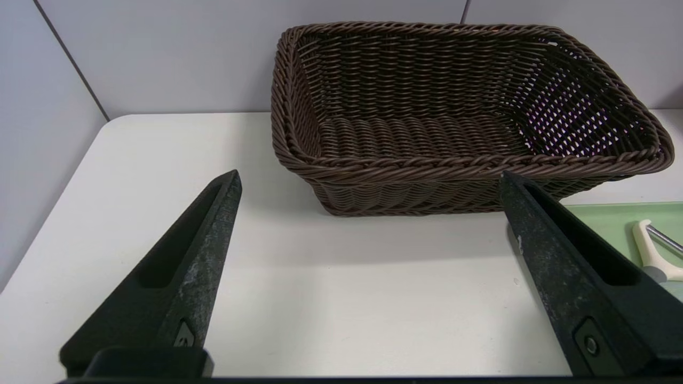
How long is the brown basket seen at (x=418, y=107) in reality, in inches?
I'd guess 12 in.

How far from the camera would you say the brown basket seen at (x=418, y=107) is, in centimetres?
The depth is 39 cm.

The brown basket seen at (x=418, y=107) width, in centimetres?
19 cm, roughly.

